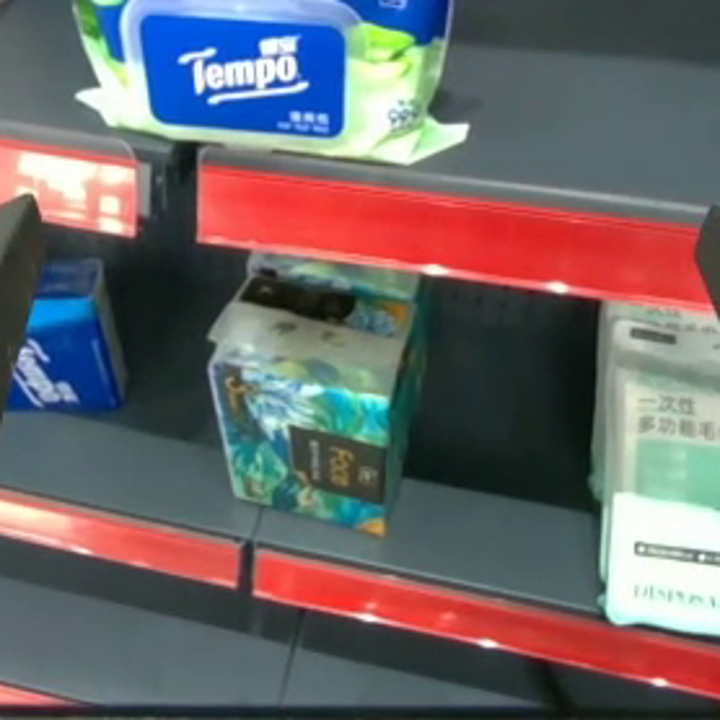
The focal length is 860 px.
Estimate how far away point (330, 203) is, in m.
0.41
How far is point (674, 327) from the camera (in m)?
0.72
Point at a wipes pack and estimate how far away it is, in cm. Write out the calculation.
Pixel: (265, 47)
Opposite edges: (79, 23), (443, 48)
Apparent size = sqrt((443 - 79)**2 + (48 - 23)**2) = 365 px
Real size ~ 17.1 cm
Depth = focal length * real size / apparent size = 860 * 17.1 / 365 = 40.3 cm
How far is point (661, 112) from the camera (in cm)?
44.5
